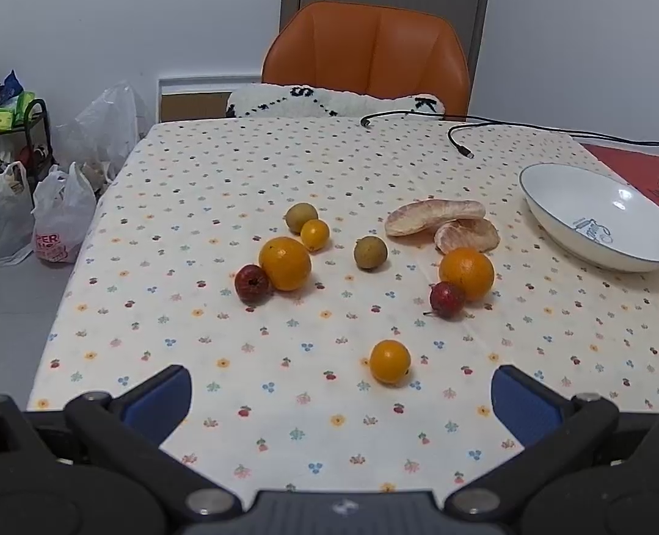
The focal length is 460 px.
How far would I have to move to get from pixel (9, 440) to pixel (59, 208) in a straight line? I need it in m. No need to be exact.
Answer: The distance is about 1.54 m.
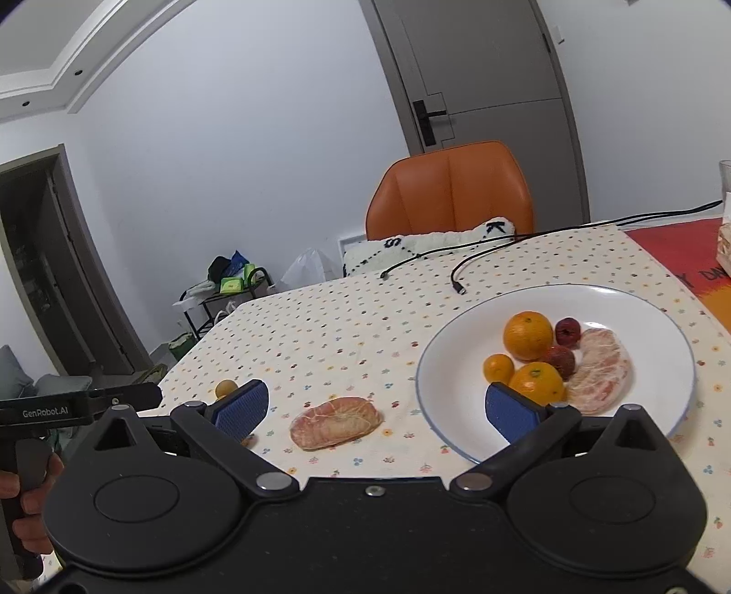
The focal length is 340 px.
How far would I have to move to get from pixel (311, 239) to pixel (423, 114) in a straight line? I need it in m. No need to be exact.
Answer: The distance is about 0.92 m.
